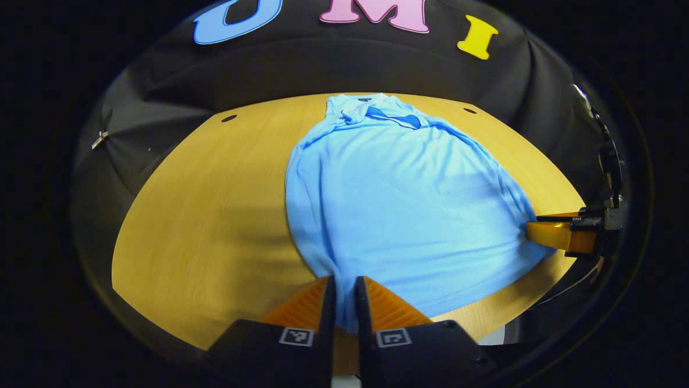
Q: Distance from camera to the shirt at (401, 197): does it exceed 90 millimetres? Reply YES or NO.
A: YES
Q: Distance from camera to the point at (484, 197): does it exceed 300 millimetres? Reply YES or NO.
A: NO
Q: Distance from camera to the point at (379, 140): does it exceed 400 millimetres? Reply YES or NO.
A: NO
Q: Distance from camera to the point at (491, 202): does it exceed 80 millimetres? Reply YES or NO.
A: YES
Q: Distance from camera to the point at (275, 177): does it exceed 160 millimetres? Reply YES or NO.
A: YES
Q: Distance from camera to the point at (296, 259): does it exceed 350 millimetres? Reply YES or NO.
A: NO
